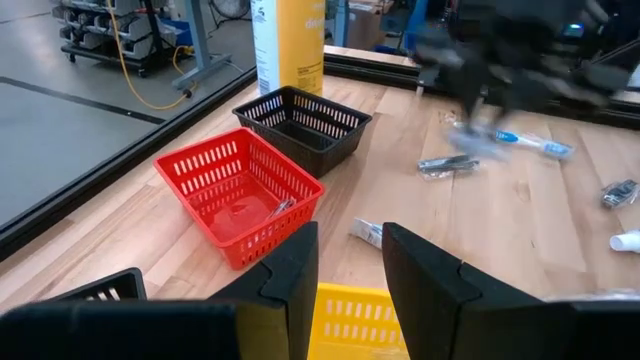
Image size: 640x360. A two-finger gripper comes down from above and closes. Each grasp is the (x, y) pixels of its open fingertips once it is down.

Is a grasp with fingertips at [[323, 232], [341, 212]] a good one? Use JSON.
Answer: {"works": false, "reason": "misses"}

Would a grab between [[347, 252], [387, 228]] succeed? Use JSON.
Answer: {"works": true}

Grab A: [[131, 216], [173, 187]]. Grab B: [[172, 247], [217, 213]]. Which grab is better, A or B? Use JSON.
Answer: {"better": "B", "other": "off_balance"}

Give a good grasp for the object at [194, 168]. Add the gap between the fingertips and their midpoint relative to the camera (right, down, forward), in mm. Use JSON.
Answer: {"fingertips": [[248, 204], [332, 197]], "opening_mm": 86, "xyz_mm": [-32, 18, 334]}

